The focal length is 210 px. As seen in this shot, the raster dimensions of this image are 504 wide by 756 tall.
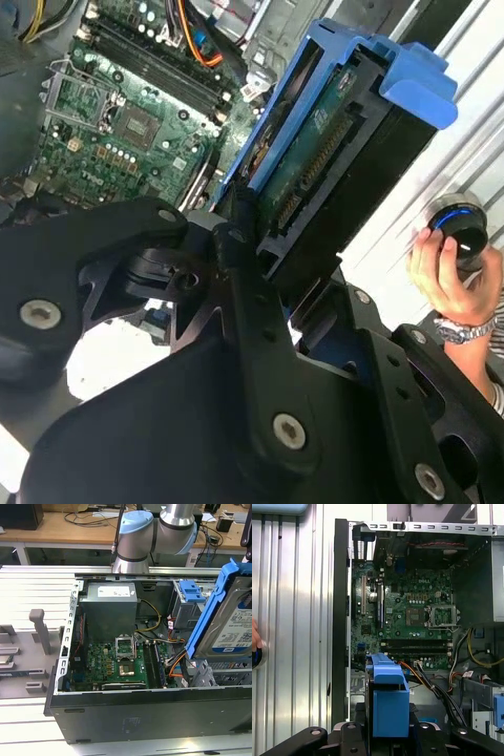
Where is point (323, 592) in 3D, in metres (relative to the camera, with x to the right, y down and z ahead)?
(-0.129, -0.088, 0.485)

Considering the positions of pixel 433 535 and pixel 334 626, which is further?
pixel 433 535

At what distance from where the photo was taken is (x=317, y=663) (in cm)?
47.2

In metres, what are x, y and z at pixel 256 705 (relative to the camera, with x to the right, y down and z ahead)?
(-0.276, 0.171, 0.454)

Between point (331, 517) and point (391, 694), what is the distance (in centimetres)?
50.6

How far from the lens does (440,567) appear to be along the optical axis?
42.6 cm

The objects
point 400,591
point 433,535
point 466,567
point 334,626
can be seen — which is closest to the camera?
point 334,626

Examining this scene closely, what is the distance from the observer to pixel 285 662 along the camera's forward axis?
0.467 metres

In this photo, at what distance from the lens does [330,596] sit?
0.486 metres

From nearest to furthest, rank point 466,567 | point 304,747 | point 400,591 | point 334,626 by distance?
point 304,747 < point 334,626 < point 466,567 < point 400,591

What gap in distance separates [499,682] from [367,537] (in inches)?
14.99

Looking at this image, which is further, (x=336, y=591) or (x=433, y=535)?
(x=433, y=535)

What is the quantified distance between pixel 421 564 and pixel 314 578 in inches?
9.68

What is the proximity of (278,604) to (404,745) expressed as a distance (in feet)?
1.482

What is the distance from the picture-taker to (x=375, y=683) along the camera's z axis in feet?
0.394

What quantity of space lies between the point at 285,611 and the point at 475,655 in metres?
0.454

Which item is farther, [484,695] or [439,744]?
[484,695]

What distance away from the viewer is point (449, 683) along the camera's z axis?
455mm

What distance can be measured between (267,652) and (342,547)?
30.4 cm

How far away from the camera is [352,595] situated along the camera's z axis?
465 millimetres

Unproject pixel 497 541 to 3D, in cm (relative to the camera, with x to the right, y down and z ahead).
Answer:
(19.9, -14.9, 35.3)

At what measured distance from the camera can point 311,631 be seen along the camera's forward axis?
476 millimetres

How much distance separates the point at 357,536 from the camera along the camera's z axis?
0.349 metres
